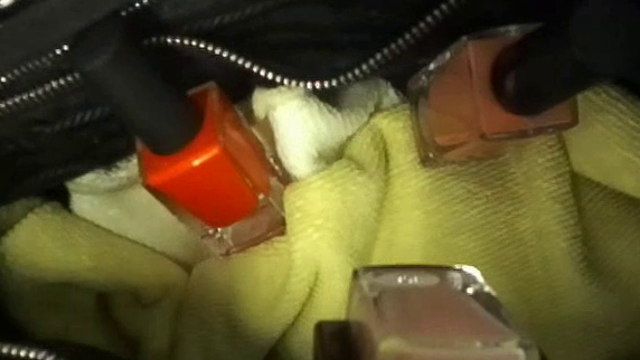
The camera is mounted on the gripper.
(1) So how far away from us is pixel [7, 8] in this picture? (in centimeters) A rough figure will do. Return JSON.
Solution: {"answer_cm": 19}
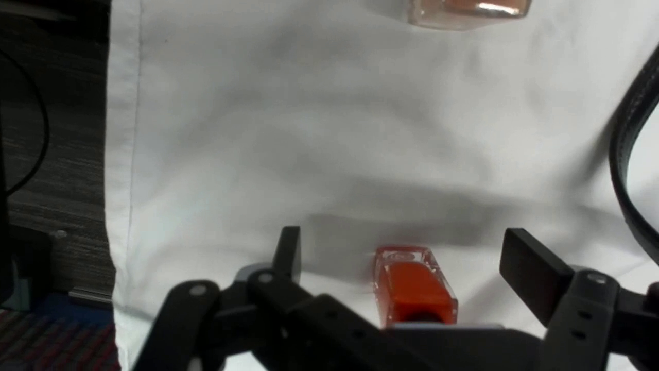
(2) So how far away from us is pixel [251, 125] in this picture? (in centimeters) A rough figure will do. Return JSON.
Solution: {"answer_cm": 16}
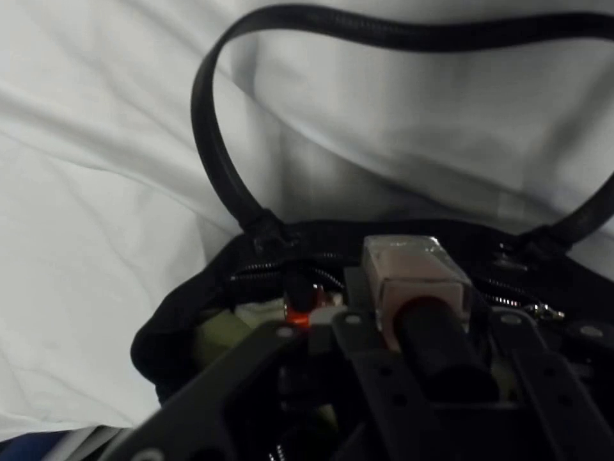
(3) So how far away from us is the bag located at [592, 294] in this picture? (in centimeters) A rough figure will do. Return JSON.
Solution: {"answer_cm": 24}
